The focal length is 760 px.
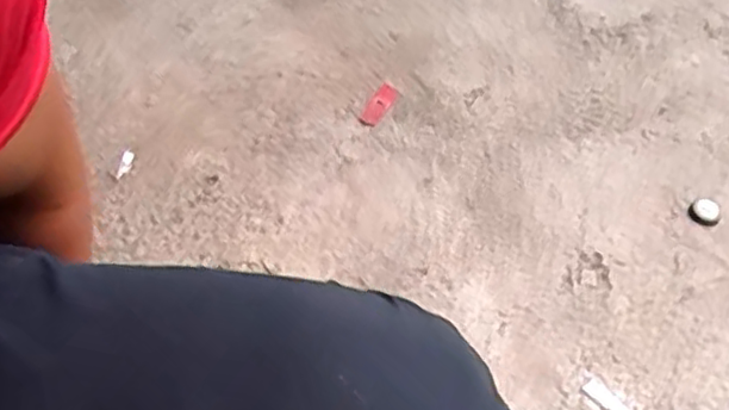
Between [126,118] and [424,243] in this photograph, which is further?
[126,118]

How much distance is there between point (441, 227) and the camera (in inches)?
42.62

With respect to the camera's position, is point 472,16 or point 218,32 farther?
point 472,16

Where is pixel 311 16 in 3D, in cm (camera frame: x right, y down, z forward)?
(-9.6, -34.0, 137.7)

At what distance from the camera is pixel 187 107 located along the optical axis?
1.185 meters

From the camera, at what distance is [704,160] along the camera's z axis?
4.031ft

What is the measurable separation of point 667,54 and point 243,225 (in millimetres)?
809

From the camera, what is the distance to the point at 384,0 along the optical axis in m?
1.402

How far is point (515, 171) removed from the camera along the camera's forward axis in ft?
3.810

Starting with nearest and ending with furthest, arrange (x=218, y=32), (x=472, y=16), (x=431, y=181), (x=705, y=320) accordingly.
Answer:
(x=705, y=320) < (x=431, y=181) < (x=218, y=32) < (x=472, y=16)

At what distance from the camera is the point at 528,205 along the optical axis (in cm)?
112.4

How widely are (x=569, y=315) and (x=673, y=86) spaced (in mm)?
525

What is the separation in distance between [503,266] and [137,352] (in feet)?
2.403

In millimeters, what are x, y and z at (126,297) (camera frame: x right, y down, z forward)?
(-132, 51, 424)

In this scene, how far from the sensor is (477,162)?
3.828 feet

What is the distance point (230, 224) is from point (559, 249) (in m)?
0.463

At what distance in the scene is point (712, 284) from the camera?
1.065 m

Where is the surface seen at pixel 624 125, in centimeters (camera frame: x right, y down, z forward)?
(42.4, -12.9, 124.5)

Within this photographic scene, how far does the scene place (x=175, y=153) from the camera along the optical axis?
1.127 meters

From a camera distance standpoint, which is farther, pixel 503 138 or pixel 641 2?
pixel 641 2

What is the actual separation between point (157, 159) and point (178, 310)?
0.748 metres

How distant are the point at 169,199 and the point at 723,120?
908 millimetres

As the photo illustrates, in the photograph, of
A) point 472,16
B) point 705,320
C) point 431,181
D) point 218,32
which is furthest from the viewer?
point 472,16
